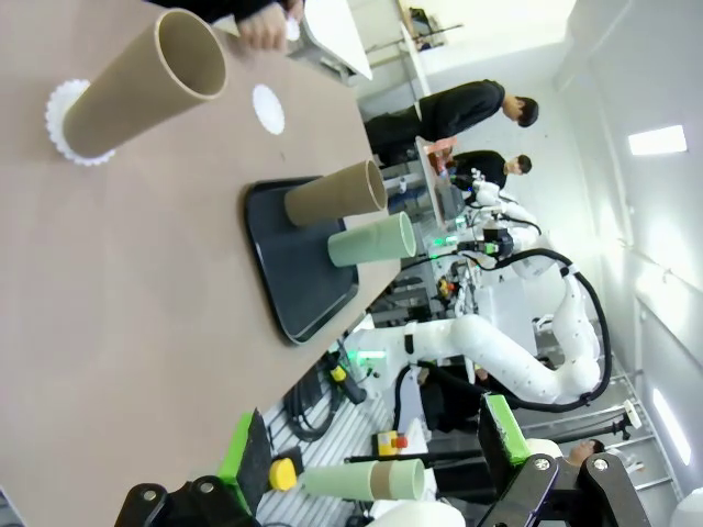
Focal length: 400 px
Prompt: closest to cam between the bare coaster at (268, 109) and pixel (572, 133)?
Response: The bare coaster at (268, 109).

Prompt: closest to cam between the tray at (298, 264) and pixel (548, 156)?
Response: The tray at (298, 264).

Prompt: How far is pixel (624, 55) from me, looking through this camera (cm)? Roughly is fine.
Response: 248 centimetres.

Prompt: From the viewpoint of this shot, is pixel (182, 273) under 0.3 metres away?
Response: No.

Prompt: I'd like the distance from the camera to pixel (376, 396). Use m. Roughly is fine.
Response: 1.18 metres.

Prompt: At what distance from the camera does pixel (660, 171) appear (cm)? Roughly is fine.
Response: 250 centimetres.

